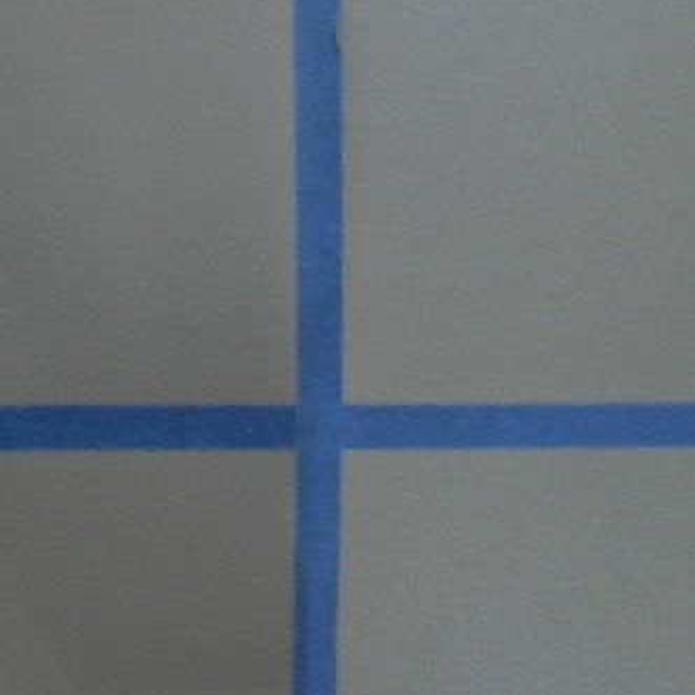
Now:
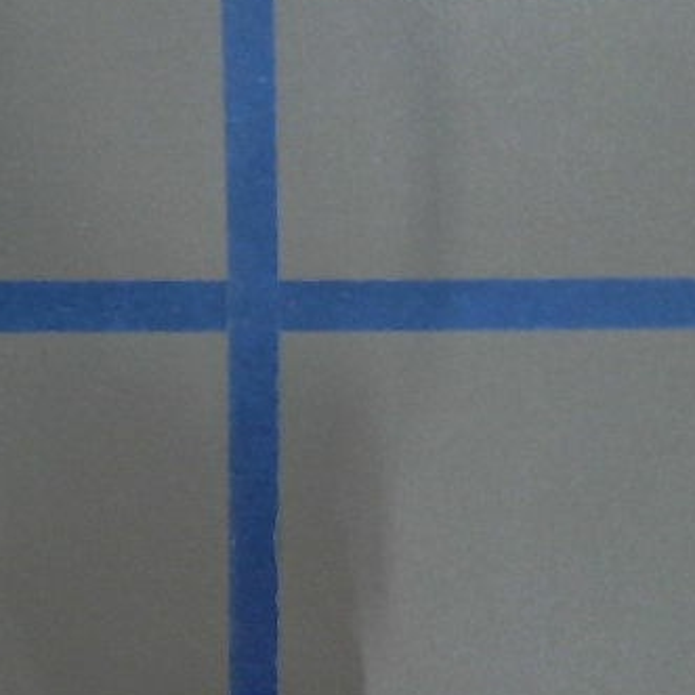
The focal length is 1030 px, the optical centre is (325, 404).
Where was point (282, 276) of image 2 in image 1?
[346, 401]
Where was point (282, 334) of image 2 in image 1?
[345, 452]
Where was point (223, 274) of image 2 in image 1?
[293, 399]
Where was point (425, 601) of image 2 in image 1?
[468, 684]
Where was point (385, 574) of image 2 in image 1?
[433, 661]
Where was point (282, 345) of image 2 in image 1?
[345, 462]
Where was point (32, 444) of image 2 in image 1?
[120, 549]
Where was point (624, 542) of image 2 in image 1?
[644, 632]
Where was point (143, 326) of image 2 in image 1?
[221, 445]
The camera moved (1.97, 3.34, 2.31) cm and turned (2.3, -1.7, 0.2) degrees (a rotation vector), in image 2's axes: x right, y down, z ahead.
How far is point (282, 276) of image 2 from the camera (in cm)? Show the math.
In image 1: (346, 401)
Lens distortion: small
With the camera's turn undone = (346, 401) rotated by (-2.3, 1.7, -0.2) degrees = (377, 442)
Shift in y = 442 - 276 = 166 px
Pixels from centre = 442 - 404 = 38 px
Depth = (focal length * move down - pixels from centre * move ahead) / shift = (1030 * 3.34 - 38 * 2.31) / 166 = (3440.2 - 87.78) / 166 = 3352.42 / 166 = 20.2 cm
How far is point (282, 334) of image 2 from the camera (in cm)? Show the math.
In image 1: (345, 452)
Lens distortion: small
With the camera's turn undone = (345, 452) rotated by (-2.3, 1.7, -0.2) degrees = (376, 493)
Shift in y = 493 - 334 = 159 px
Pixels from centre = 493 - 404 = 89 px
Depth = (focal length * move down - pixels from centre * move ahead) / shift = (1030 * 3.34 - 89 * 2.31) / 159 = (3440.2 - 205.59) / 159 = 3234.61 / 159 = 20.3 cm
